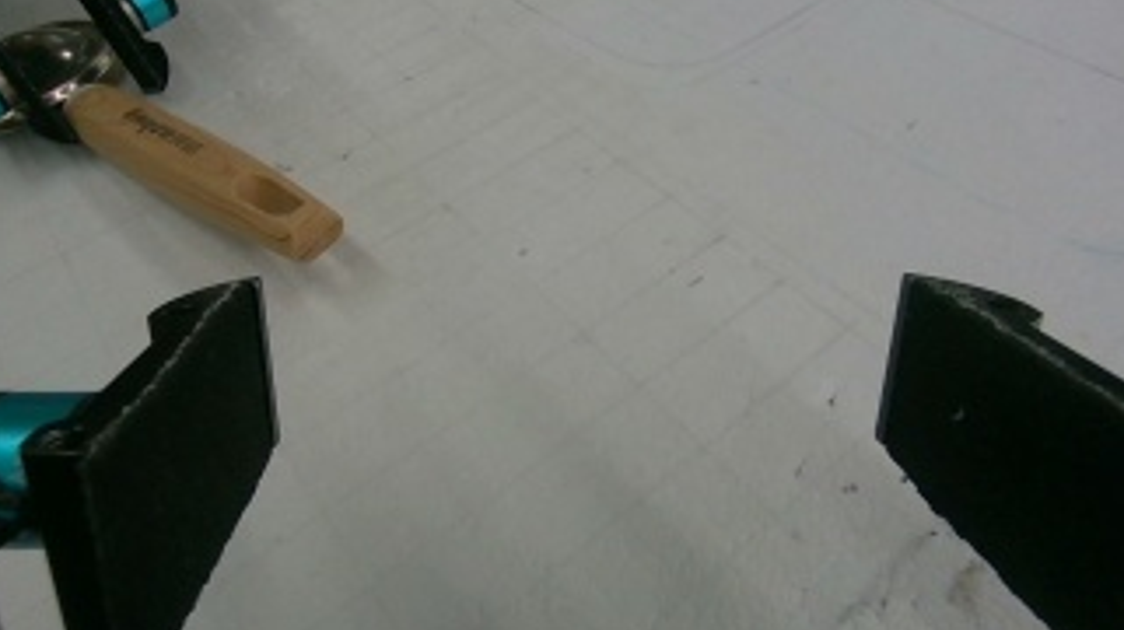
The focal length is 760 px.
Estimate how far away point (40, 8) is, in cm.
31.2
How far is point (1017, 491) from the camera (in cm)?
7.7
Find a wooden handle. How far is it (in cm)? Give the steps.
Pixel: (215, 180)
Endpoints: (182, 205), (218, 141)
Size in pixels = sqrt((218 - 182)^2 + (205 - 141)^2) = 73 px
Physical size: about 2.0 cm
Depth = focal length * physical size / size in pixels = 760 * 2.0 / 73 = 20.8 cm
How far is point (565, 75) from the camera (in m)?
0.249
